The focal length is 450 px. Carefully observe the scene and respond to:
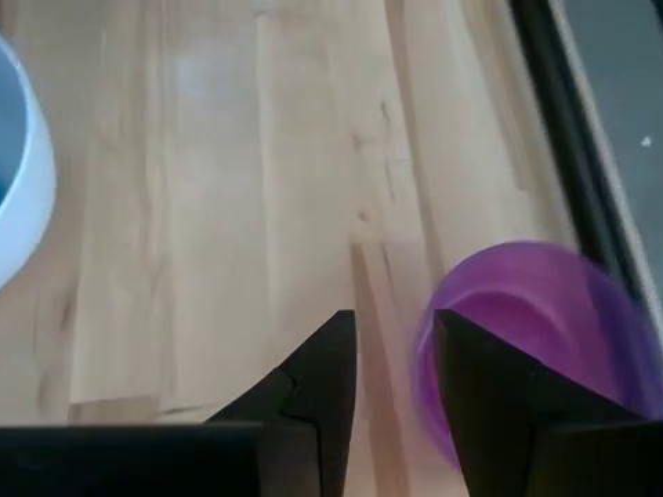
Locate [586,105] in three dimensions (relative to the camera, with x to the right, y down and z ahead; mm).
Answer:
(166, -93, 282)

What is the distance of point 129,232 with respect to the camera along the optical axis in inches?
9.26

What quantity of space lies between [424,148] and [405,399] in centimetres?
14.9

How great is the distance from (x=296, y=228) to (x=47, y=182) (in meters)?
0.116

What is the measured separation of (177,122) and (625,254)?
0.268 metres

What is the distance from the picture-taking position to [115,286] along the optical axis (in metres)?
0.225

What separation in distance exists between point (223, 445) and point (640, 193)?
5.213ft

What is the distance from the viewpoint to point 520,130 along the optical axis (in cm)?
29.1

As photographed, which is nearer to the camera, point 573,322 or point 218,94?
point 573,322

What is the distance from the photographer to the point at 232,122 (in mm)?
264

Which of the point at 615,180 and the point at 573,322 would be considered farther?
the point at 615,180

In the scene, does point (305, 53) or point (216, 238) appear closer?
point (216, 238)

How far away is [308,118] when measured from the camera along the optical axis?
27.2 centimetres

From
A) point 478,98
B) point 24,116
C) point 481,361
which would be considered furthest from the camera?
point 478,98

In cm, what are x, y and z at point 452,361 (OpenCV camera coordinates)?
(2.4, 2.2, 8.8)

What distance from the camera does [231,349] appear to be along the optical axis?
222 mm

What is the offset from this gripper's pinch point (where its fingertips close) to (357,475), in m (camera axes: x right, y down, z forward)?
(-0.004, 0.088, 0.101)

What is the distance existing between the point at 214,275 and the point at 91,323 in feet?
0.198

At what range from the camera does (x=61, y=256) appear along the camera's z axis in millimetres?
227

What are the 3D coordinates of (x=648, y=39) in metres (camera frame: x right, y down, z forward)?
(1.144, -0.755, 1.541)

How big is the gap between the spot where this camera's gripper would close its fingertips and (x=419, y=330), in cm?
13.4

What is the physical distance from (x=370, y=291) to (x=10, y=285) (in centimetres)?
17.5

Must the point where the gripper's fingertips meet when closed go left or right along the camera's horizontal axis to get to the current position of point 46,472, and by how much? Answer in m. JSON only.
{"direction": "left", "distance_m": 0.039}

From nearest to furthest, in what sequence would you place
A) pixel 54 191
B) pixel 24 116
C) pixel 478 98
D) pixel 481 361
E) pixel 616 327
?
1. pixel 481 361
2. pixel 24 116
3. pixel 54 191
4. pixel 616 327
5. pixel 478 98

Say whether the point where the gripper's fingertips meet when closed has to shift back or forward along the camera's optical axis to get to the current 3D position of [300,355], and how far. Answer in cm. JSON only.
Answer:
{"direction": "back", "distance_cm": 3.0}

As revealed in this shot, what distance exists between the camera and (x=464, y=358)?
8.1 cm

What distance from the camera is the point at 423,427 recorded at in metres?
0.220
